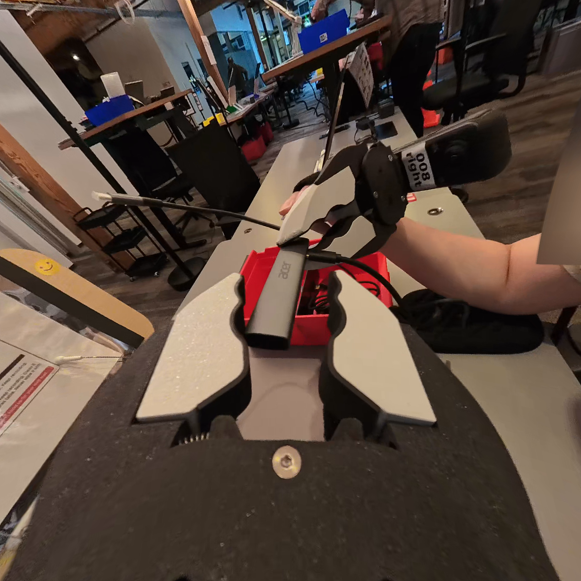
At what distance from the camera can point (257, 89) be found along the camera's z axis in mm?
4729

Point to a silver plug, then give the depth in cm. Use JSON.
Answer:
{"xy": [100, 196], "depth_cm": 22.5}

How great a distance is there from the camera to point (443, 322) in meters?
0.390

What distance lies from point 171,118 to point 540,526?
3667 millimetres

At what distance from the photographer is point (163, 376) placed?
0.070m

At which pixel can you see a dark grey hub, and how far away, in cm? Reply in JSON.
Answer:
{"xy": [276, 292], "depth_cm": 13.2}

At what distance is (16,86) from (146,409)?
243.92 inches

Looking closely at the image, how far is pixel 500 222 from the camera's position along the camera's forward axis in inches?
58.20

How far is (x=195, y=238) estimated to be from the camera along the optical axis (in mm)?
2799

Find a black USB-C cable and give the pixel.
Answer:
(323, 256)

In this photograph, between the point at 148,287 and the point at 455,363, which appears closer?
the point at 455,363

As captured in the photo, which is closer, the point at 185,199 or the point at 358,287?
the point at 358,287

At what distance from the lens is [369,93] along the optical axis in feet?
7.978

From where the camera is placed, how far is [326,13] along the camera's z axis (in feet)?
5.514

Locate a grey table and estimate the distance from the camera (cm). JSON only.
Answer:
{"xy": [503, 393], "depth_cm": 31.7}

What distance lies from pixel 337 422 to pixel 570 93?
381.3cm

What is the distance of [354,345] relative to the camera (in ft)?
0.269

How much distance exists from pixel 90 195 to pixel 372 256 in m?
5.596

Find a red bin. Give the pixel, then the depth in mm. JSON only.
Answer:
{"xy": [314, 327], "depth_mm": 402}

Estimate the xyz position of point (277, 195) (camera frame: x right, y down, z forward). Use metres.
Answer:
(-0.058, -0.434, 1.124)

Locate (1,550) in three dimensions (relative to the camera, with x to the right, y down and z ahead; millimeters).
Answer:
(-282, 255, 238)

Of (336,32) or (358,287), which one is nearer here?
(358,287)
